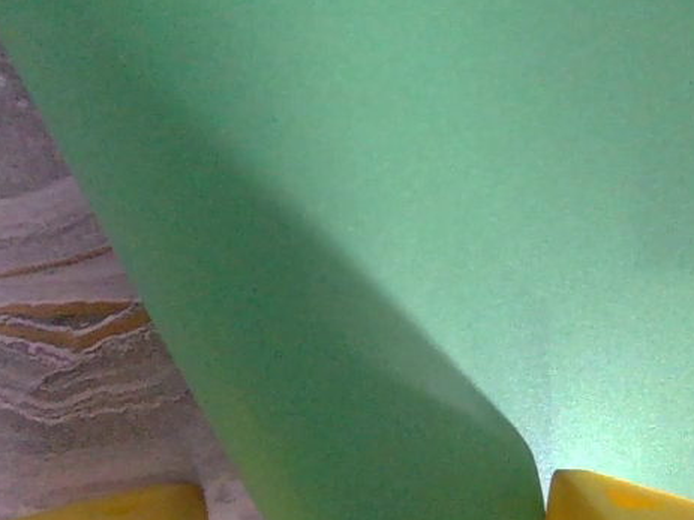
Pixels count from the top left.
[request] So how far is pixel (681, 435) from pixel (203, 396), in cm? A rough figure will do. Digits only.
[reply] 8
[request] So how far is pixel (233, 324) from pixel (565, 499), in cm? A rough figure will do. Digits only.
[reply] 5
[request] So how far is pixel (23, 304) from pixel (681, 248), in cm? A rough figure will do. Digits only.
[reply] 9
